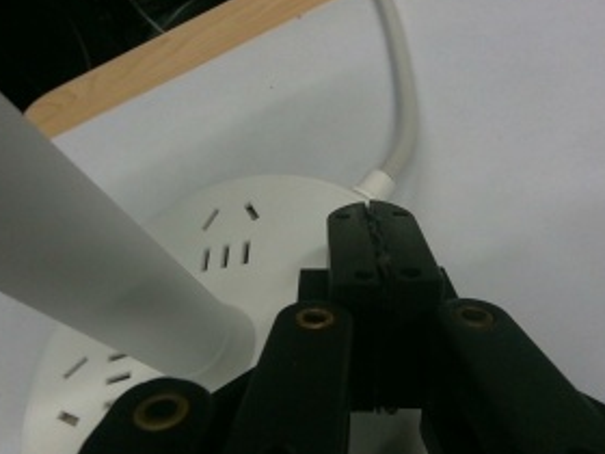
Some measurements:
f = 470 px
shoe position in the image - no shoe visible
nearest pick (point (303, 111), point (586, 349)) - point (586, 349)
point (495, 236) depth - 14.3cm
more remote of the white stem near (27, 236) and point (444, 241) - point (444, 241)
